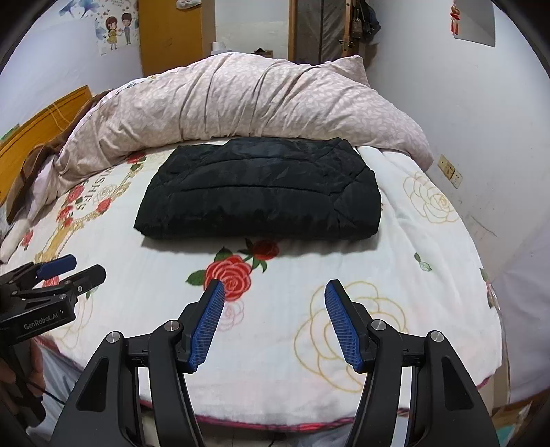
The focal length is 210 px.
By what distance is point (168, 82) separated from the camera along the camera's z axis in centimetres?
59.2

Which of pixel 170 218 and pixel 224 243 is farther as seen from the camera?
pixel 224 243

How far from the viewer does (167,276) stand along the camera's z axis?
352mm

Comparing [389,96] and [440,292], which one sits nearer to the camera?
[440,292]

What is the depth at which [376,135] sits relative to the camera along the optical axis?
0.55m

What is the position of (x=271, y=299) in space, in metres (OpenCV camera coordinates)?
(-0.005, 0.112, 0.328)

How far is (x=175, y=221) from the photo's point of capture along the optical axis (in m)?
0.35

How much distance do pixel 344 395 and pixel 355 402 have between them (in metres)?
0.02

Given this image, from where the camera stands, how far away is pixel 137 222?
37.0 centimetres

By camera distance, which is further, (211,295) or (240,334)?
(240,334)

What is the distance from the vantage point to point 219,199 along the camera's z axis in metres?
0.35

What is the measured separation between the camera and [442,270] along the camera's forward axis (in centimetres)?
31.0

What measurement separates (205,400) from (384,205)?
519 mm

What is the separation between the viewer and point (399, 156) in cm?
54.3

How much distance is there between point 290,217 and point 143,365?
0.30m

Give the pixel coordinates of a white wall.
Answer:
(498, 120)

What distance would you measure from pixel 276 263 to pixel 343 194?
0.572 ft

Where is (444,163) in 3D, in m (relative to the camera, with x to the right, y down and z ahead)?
(1.091, -0.421, 0.973)
